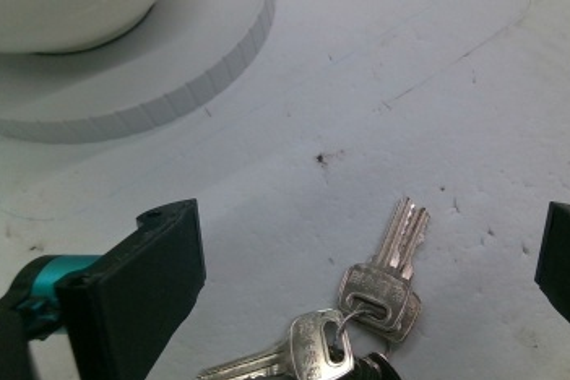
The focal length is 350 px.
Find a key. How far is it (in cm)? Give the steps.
Position in the image: (375, 291)
Endpoints: (363, 324), (428, 220)
Size in the image = √((428 - 363)² + (324 - 220)²) = 123 px
True size ≈ 4.7 cm
Depth = focal length × true size / size in the image = 350 × 4.7 / 123 = 13.4 cm
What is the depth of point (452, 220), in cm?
14.0
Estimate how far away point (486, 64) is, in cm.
17.6
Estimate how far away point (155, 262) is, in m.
0.069
